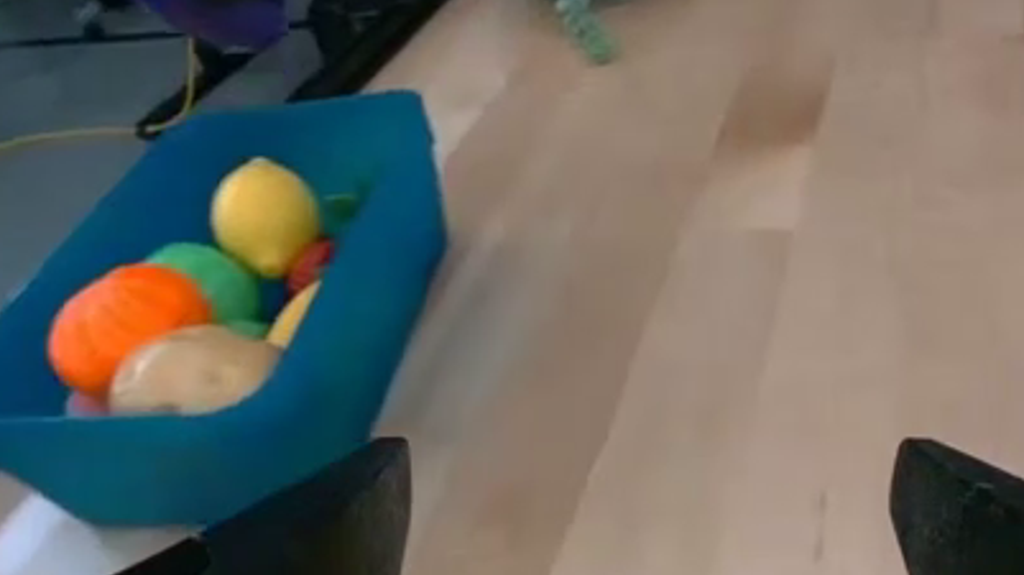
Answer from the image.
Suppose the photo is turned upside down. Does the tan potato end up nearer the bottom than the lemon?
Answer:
No
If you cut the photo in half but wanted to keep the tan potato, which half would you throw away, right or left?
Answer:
Right
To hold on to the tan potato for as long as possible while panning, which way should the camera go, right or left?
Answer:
Left
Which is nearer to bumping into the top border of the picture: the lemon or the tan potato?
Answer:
The lemon
